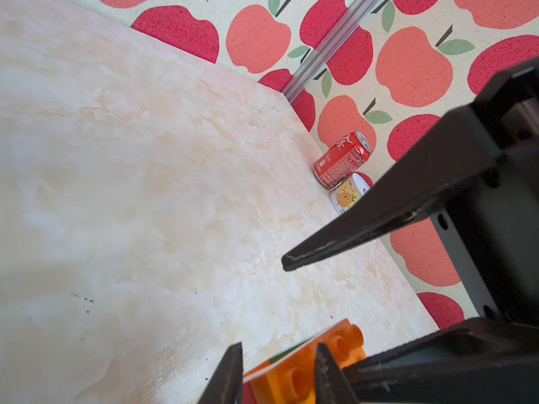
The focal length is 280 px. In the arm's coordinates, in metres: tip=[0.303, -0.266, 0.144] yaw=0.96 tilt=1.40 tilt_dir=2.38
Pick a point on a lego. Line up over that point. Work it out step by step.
Lego: pixel (292, 389)
Where the gripper would land: (277, 355)
Gap right in the image ≈ 0.003 m
Gap up in the image ≈ -0.010 m
Image right, in the arm's axes = (cos(yaw), sin(yaw)) = (cos(0.96), sin(0.96)) = (0.574, 0.819)
Image up, in the arm's axes = (-sin(yaw), cos(yaw)) = (-0.819, 0.574)
Move = gap right × image right + gap up × image up = 0.003 × (0.574, 0.819) + (-0.010) × (-0.819, 0.574) = (0.010, -0.003) m
New position = tip + move = (0.303, -0.266) + (0.010, -0.003) = (0.313, -0.269) m
Length of the move = √(0.010² + (-0.003)²) = 0.010 m
Already lined up (within 0.02 m)? 0.010 < 0.02, so yes
